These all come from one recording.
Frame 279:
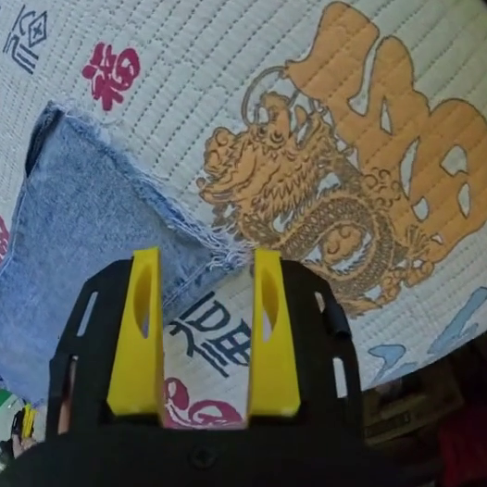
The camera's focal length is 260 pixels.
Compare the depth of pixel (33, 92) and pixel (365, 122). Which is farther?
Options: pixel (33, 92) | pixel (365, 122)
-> pixel (33, 92)
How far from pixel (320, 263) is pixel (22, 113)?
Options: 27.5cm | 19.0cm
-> 27.5cm
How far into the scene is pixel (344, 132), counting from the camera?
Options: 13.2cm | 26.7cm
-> 13.2cm
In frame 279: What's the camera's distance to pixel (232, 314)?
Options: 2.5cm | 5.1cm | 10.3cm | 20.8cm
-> 20.8cm
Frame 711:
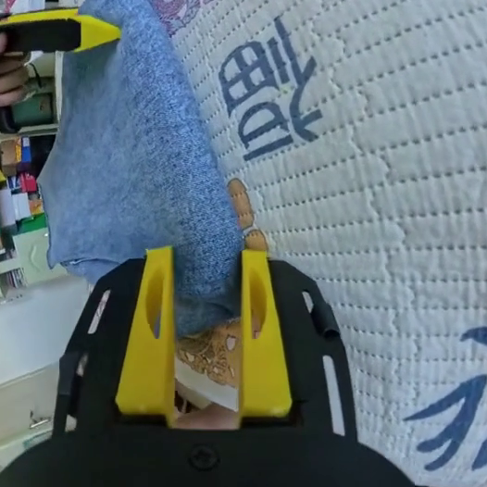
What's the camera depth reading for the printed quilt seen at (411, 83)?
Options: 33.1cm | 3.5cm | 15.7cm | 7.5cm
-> 7.5cm
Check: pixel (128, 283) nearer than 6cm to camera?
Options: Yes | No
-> No
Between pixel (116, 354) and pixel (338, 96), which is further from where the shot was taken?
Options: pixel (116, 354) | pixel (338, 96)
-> pixel (338, 96)
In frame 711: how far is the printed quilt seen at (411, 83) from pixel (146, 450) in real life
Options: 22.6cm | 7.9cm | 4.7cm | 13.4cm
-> 13.4cm
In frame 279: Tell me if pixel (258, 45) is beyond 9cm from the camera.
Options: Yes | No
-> Yes
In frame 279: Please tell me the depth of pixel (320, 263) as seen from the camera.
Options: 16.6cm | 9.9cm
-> 16.6cm
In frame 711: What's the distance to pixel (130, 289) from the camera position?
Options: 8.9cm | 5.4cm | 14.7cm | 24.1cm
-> 8.9cm
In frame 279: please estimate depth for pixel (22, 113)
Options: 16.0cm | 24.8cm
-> 16.0cm
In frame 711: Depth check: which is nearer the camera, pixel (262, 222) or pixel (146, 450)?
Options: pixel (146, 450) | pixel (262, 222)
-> pixel (146, 450)
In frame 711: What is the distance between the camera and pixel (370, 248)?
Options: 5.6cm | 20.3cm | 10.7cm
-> 10.7cm
